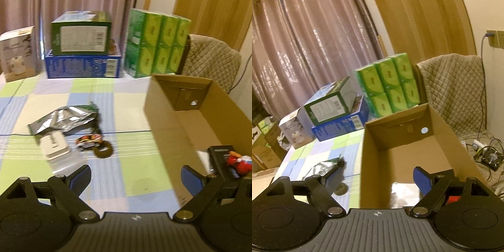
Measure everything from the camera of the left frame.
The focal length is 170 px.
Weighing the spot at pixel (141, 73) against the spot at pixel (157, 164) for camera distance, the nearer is the spot at pixel (157, 164).
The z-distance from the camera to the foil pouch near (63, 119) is 15.6 inches.
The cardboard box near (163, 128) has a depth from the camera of 14.4 inches.
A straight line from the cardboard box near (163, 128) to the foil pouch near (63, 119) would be 9.5 inches long.
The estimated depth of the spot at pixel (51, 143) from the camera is 13.6 inches.
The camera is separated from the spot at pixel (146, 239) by 1.8 inches.
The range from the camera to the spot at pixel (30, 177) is 12.1 inches.
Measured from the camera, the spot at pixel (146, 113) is 18.6 inches away.
